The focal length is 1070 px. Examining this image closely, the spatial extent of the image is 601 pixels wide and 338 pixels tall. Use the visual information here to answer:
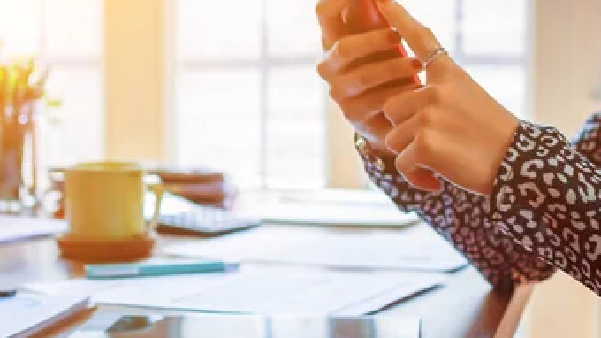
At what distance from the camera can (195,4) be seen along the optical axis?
2870 millimetres

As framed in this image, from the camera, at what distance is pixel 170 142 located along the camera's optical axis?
2.86 meters

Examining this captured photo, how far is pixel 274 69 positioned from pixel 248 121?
0.16 m

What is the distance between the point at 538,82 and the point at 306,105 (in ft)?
2.04

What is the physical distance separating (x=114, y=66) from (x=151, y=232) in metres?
1.60

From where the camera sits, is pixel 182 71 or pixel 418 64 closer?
pixel 418 64

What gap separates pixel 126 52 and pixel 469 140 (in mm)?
2121

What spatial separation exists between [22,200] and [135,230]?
540 mm

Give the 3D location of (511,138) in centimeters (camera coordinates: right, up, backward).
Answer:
(16, 2, -85)

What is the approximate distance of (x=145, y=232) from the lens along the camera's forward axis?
1319 millimetres

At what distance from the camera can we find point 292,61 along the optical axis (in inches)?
111

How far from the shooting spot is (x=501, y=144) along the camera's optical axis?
0.85m

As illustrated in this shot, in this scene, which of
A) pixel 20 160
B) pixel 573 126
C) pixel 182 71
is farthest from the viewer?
pixel 182 71

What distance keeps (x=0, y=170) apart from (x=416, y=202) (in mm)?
817

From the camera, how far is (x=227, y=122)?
2897mm

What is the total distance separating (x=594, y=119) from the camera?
54.3 inches

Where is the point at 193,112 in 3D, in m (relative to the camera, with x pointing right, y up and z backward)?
(-0.29, 0.15, -2.90)

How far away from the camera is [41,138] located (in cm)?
188

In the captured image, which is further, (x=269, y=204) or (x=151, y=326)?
(x=269, y=204)

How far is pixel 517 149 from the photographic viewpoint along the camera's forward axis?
2.76 ft

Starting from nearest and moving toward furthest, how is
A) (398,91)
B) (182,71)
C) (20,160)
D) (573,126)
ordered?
(398,91) → (20,160) → (573,126) → (182,71)

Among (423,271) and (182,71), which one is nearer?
(423,271)

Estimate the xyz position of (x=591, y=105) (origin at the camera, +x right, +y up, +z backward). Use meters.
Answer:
(0.64, 0.14, -2.42)
